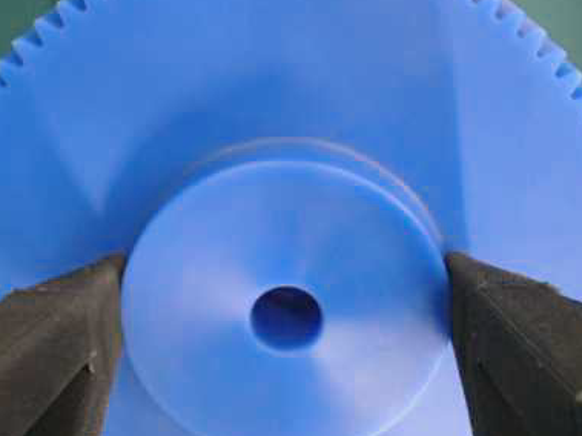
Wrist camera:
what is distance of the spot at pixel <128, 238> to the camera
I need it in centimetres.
17.1 cm

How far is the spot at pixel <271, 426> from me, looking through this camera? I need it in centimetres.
16.7 cm

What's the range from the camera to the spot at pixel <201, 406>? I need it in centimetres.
16.6 cm

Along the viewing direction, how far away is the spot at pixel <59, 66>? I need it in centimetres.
16.1 cm

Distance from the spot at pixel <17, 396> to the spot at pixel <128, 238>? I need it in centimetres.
5.8 cm

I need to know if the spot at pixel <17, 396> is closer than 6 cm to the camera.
no

